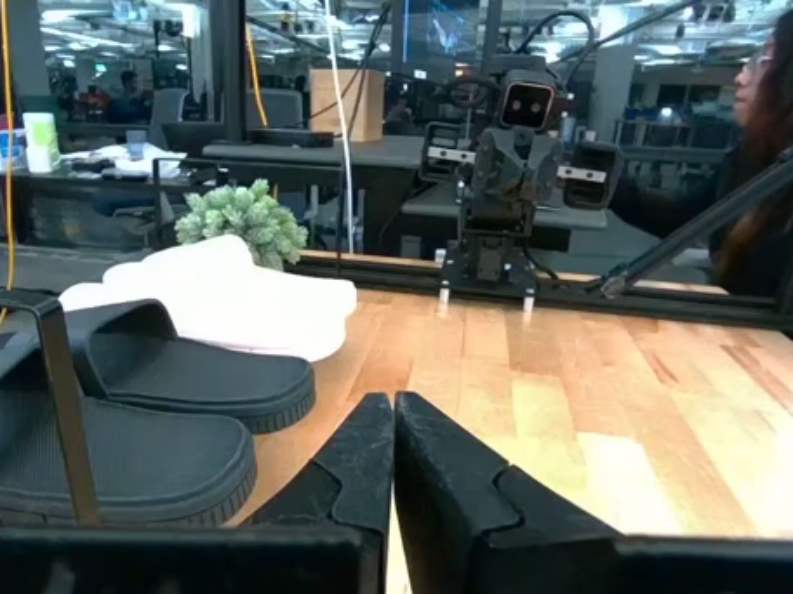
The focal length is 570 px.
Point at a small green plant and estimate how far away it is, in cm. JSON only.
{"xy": [237, 211], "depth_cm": 63.6}
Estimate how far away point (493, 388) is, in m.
0.517
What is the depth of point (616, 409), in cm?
49.0
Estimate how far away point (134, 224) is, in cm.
347.4
